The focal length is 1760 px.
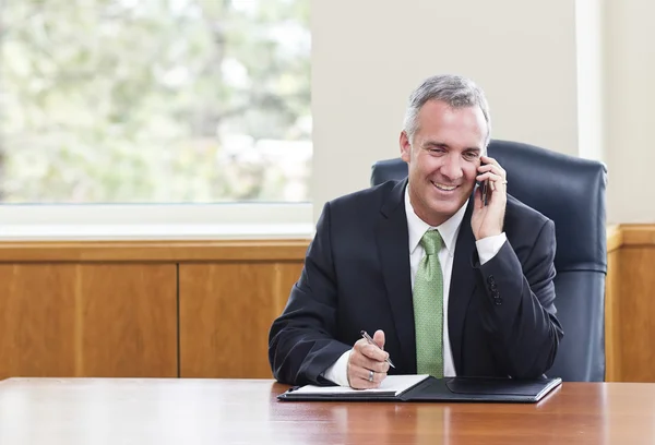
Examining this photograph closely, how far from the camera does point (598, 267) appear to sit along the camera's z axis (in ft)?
14.3

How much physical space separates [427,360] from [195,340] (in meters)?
1.94

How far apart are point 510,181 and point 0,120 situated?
3.18 m

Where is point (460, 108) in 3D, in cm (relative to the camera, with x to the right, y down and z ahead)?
(31, -27, 410)

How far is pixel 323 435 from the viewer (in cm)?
293

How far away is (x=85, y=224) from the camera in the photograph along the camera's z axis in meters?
6.88

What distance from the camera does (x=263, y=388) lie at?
3739mm

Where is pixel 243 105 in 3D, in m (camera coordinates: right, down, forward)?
(-0.33, -0.46, 6.87)

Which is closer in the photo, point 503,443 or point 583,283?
point 503,443

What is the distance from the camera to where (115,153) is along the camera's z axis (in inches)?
275

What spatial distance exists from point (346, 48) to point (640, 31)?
3.33ft

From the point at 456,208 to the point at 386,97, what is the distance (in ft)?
5.32

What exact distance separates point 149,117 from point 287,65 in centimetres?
60

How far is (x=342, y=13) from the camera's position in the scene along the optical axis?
18.9 feet

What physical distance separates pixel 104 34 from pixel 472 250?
3236 millimetres

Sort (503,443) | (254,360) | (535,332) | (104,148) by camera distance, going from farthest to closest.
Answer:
(104,148) > (254,360) > (535,332) > (503,443)

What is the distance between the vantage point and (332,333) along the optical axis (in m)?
4.28

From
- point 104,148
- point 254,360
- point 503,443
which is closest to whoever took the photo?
point 503,443

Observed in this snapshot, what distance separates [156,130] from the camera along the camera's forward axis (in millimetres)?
6968

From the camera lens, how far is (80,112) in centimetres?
703

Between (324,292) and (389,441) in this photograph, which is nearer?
(389,441)

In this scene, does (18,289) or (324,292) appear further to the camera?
(18,289)

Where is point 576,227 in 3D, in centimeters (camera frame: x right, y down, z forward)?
(62, 1, 438)
